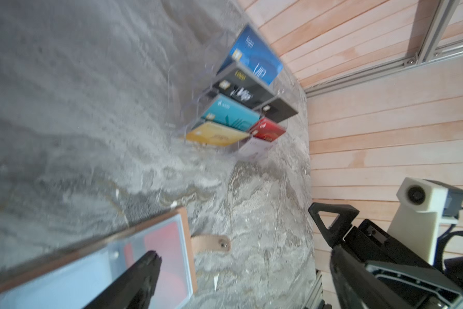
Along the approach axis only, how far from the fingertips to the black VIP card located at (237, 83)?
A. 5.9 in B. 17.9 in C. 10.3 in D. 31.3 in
A
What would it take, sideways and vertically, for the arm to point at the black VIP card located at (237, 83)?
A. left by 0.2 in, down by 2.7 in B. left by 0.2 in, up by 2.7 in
B
